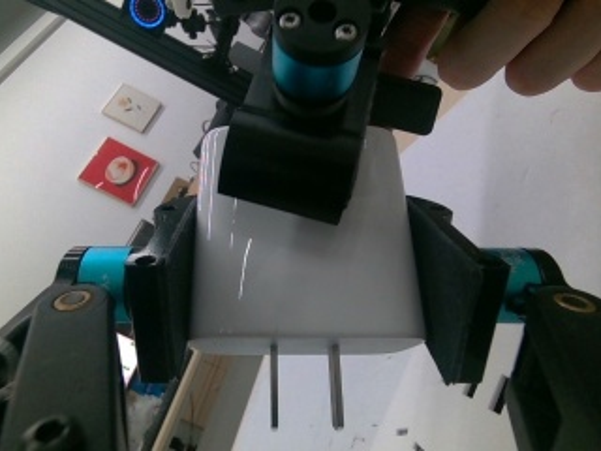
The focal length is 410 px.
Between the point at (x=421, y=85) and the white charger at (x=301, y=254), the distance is 0.09 m.
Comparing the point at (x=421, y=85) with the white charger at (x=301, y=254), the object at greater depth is the point at (x=421, y=85).
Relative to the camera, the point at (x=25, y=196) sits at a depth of 2.90 m.
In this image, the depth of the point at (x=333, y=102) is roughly 0.09 m.
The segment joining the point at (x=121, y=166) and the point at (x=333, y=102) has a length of 3.49 m.
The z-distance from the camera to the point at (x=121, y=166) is 3.22 m.
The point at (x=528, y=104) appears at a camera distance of 0.27 m.
